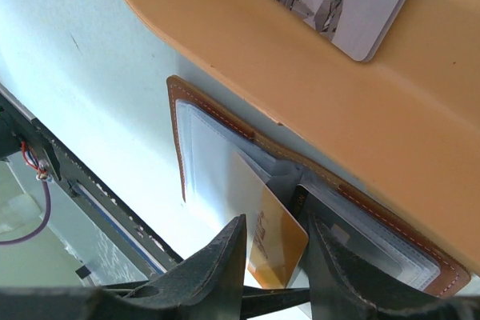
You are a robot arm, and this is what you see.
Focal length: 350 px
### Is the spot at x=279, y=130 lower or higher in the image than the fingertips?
Higher

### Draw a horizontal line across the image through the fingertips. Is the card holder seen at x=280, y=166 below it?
No

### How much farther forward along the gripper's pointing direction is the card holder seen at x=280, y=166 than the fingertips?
Roughly 1.7 centimetres

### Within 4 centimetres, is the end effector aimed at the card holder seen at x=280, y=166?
Yes

